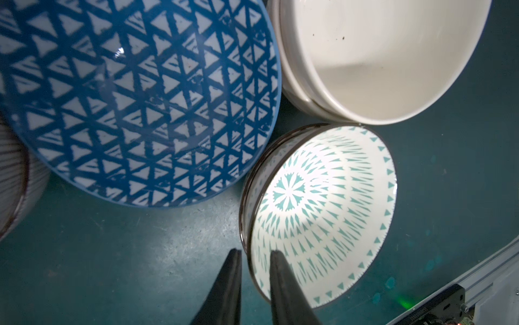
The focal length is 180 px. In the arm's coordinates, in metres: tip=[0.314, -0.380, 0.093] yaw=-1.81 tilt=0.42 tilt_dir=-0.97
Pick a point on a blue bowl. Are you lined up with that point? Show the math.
Blue bowl: pixel (141, 87)
Spot straight below the gripper: (254, 253)
Error right in the picture ≈ -0.061 m
Error up in the picture ≈ 0.089 m
Picture right, in the arm's axes = (cos(yaw), sin(yaw)) = (cos(-1.81), sin(-1.81)) = (-0.237, -0.972)
Picture up, in the arm's axes = (-sin(yaw), cos(yaw)) = (0.972, -0.237)
Move = error right × picture right + error up × picture up = -0.061 × (-0.237, -0.972) + 0.089 × (0.972, -0.237) = (0.101, 0.038) m
New position = tip + move = (0.314, -0.380) + (0.101, 0.038) = (0.415, -0.342) m
Distance to move = √(0.101² + 0.038²) = 0.108 m
Lined up (within 0.02 m)? 0.108 ≥ 0.02, so no
